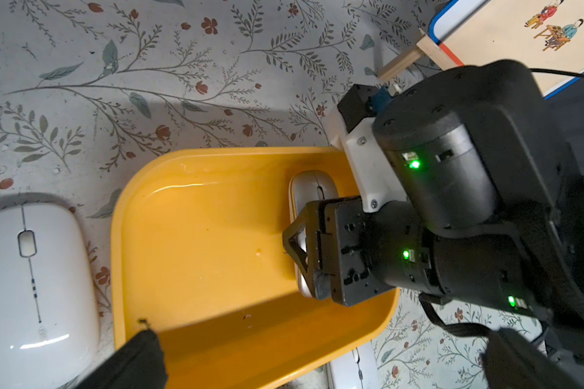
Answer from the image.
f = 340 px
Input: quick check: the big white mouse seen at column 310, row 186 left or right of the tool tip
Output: left
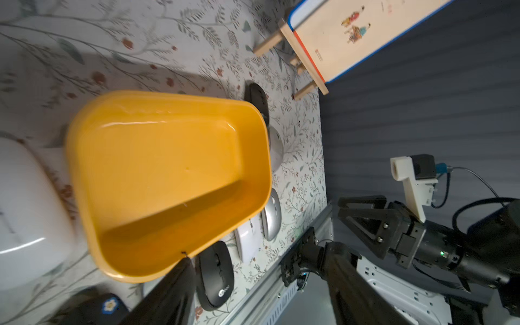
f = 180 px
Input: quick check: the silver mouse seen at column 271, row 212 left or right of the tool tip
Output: right
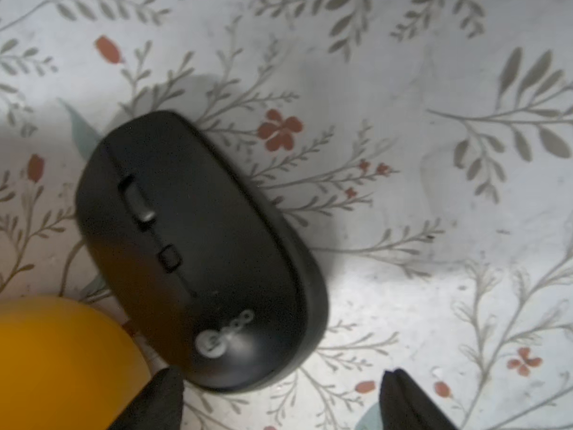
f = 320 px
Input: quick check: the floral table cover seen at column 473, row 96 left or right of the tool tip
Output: right
